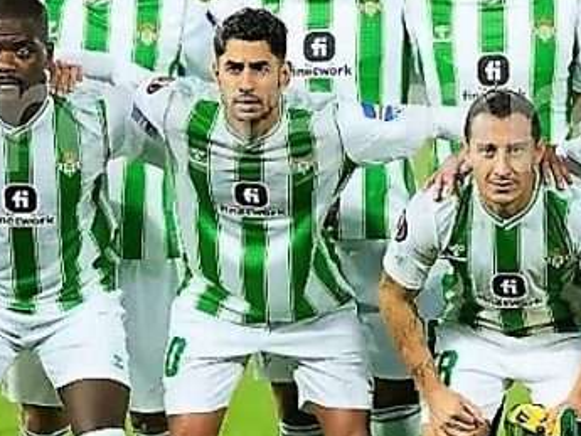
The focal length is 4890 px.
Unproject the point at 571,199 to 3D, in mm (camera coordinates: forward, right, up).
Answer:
(11373, 654, 43)

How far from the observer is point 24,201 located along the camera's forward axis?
11.8 metres

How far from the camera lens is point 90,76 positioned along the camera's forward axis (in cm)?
1229

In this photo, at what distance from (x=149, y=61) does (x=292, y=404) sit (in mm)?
1005

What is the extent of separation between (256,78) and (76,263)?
29.4 inches

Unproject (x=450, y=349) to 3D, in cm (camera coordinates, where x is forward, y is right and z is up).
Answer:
(1176, 38, -32)

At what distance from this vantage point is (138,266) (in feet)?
41.7

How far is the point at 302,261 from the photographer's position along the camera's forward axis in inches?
467

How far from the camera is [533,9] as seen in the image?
40.9 ft

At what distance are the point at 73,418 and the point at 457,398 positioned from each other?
0.93 meters

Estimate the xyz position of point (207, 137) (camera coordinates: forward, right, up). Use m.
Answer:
(11.79, -0.20, 0.20)

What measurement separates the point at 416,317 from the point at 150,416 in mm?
1432

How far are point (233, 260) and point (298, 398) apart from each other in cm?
51

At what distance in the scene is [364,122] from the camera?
11.9m

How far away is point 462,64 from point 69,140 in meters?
1.17

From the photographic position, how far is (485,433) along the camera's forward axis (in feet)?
37.9

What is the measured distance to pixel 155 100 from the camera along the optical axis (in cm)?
1195

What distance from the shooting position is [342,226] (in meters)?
12.2
